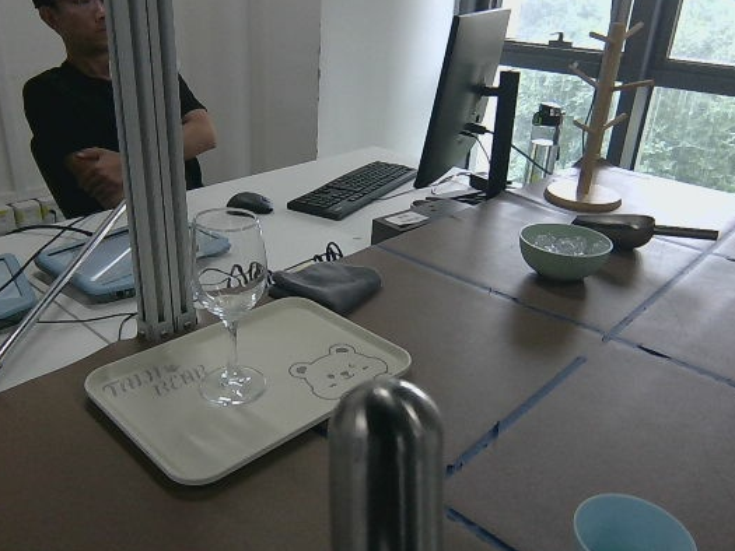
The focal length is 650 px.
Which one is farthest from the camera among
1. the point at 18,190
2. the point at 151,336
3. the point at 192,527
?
the point at 18,190

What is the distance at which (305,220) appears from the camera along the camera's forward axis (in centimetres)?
145.4

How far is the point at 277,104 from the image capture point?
2718mm

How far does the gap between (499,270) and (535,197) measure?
0.39 m

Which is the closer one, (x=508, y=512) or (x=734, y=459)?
(x=508, y=512)

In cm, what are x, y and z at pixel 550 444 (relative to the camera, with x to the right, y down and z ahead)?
(17.9, 16.5, 64.3)

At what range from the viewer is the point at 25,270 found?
1.15 meters

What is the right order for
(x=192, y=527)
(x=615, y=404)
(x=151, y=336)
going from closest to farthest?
(x=192, y=527), (x=615, y=404), (x=151, y=336)

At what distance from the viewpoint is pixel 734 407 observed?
0.71 m

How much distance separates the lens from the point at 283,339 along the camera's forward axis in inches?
31.09

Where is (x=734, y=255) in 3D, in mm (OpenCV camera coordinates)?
(612, -34, 1111)

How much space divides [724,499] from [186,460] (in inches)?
18.95

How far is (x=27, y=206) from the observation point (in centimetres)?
252.9

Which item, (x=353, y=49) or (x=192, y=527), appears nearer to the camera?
(x=192, y=527)

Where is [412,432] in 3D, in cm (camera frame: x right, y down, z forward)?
(0.8, 2.8, 11.6)

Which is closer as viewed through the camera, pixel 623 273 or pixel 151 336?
pixel 151 336

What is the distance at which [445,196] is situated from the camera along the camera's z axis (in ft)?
5.10

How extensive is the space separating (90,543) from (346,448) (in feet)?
1.55

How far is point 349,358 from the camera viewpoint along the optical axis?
2.489 ft

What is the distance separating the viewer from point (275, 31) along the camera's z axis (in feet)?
8.53

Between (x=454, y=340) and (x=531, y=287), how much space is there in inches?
8.14

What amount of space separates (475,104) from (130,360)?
0.97 meters

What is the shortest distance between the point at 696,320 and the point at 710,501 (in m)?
0.36
